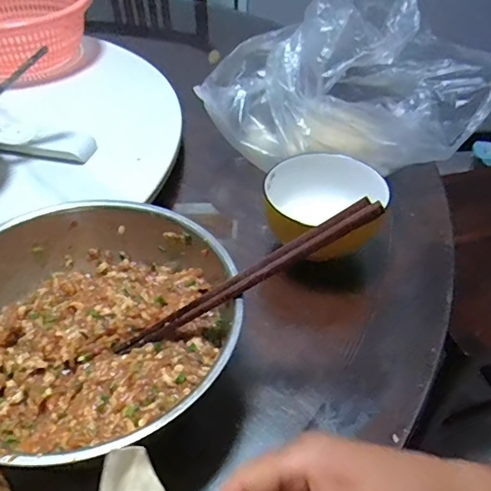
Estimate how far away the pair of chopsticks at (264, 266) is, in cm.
34.4
